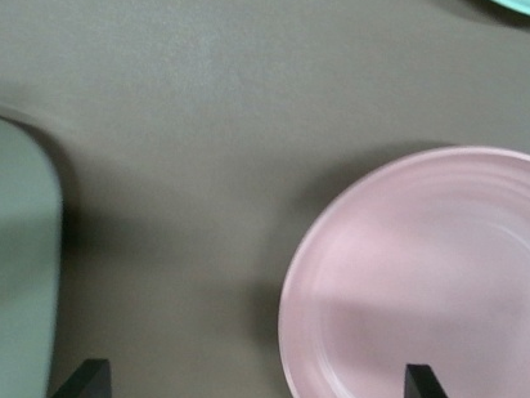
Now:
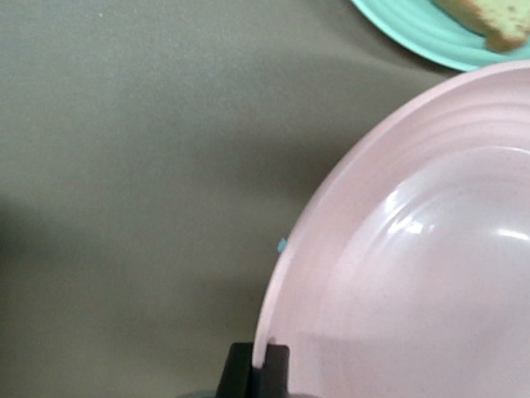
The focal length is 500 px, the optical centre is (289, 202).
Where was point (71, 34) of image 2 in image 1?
[169, 4]
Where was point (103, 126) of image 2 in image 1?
[197, 90]
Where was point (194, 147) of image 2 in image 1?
[282, 107]
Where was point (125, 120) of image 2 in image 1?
[218, 83]
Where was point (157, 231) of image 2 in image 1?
[247, 189]
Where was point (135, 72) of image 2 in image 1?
[228, 38]
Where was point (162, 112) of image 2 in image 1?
[252, 75]
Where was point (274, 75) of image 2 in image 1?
[358, 36]
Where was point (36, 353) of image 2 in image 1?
[133, 308]
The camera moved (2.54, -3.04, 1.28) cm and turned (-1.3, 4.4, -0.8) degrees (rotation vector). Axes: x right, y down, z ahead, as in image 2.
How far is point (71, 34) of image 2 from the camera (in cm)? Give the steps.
Match in image 1: (169, 4)
Lens distortion: small
With the camera's turn undone = (169, 4) rotated by (1.3, -4.4, 0.8) degrees = (129, -16)
Shift in x = 129 - 71 = 58 px
Pixels from centre = 129 - 289 = -160 px
Depth = (focal length · move right - pixels from centre · move ahead) / shift = (500 · 2.54 - (-160) · 1.28) / 58 = (1270 - (-204.8)) / 58 = 1474.8 / 58 = 25.4 cm
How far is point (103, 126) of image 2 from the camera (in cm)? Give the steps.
Match in image 1: (197, 90)
Lens distortion: small
With the camera's turn undone = (197, 90) rotated by (1.3, -4.4, 0.8) degrees = (158, 74)
Shift in x = 158 - 103 = 55 px
Pixels from centre = 158 - 289 = -131 px
Depth = (focal length · move right - pixels from centre · move ahead) / shift = (500 · 2.54 - (-131) · 1.28) / 55 = (1270 - (-167.68)) / 55 = 1437.68 / 55 = 26.1 cm
